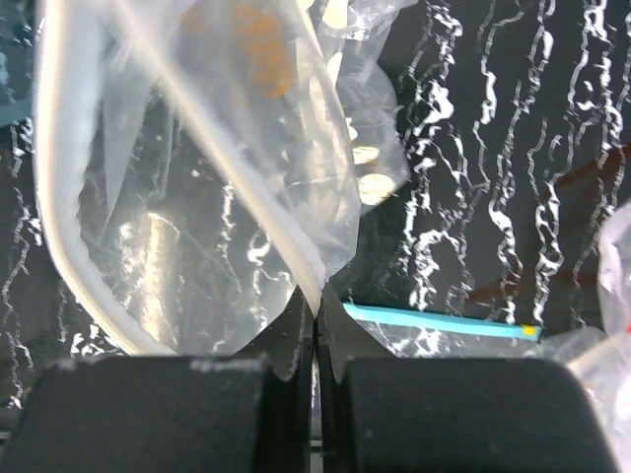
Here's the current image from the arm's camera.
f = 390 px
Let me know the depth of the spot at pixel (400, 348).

Approximately 42.4 centimeters

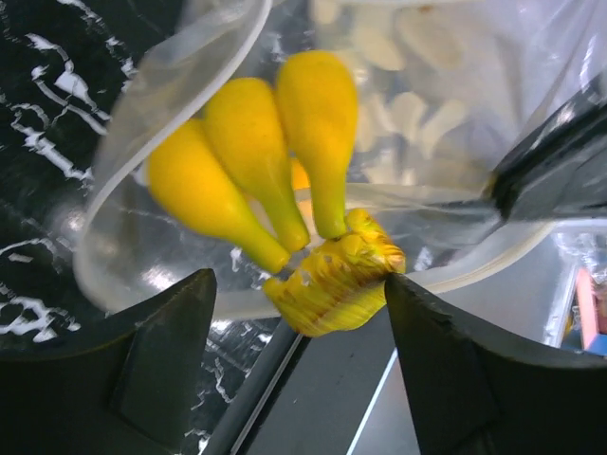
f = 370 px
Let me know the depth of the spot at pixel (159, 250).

Approximately 29.0 centimeters

